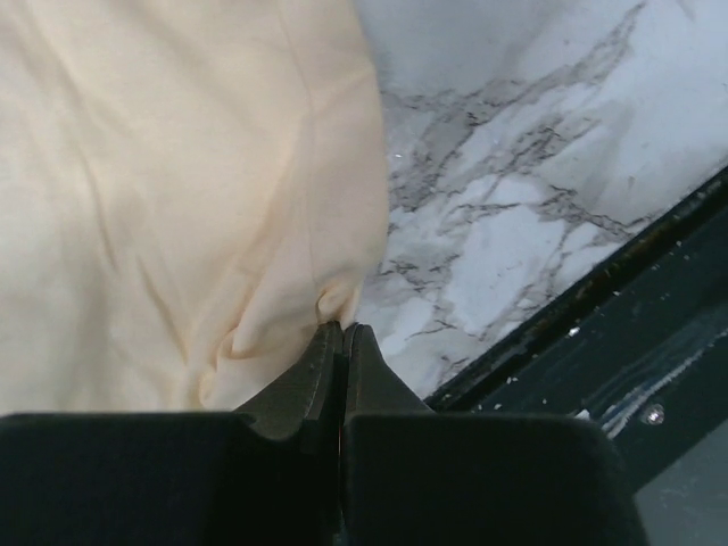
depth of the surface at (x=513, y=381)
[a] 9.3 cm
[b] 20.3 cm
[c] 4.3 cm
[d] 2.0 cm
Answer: b
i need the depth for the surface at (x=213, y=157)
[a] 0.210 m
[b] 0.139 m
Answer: b
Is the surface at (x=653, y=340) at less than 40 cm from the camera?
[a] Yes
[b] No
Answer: a
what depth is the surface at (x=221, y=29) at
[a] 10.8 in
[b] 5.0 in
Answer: b
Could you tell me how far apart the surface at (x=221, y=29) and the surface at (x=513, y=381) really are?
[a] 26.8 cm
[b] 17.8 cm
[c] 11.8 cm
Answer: b
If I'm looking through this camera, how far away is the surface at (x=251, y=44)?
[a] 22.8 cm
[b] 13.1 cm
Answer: b
